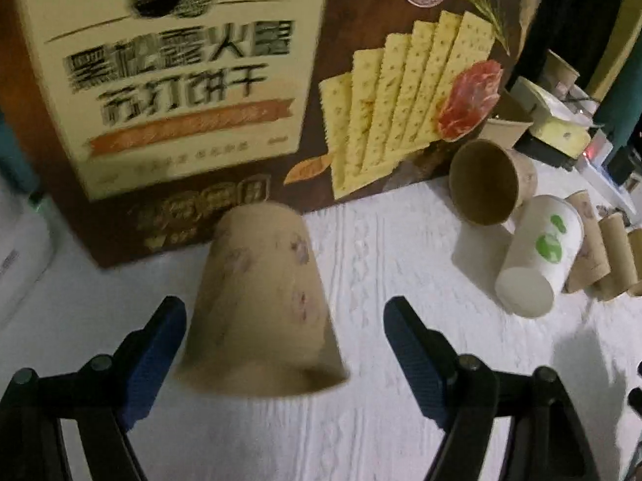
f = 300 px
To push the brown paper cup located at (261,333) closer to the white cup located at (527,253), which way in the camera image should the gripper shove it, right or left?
right

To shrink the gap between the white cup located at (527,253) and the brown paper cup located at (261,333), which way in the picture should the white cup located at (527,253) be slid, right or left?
left

